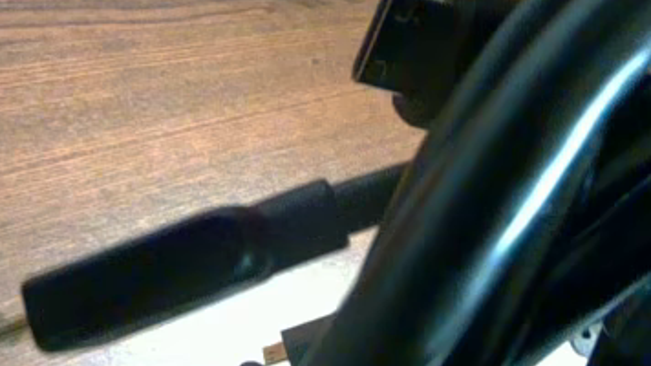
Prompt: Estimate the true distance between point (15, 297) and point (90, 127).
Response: 0.103 m

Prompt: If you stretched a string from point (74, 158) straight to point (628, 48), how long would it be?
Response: 0.323 m

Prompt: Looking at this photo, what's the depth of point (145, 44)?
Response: 0.372 m

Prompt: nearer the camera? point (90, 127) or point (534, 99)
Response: point (534, 99)

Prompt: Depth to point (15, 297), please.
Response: 0.298 m

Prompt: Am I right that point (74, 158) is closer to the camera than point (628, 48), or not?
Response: nope

